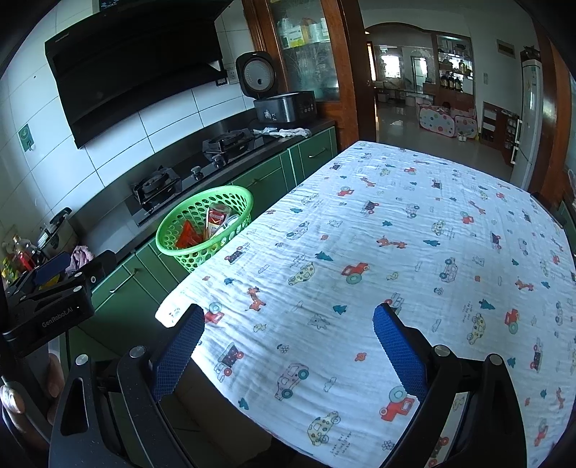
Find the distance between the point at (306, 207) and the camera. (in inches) 18.6 in
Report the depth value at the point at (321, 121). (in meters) 1.079 m
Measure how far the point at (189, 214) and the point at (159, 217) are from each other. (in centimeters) 13.1 cm
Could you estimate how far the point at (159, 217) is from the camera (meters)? 0.647 m
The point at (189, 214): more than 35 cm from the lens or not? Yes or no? Yes
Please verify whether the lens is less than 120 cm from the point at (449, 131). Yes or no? No
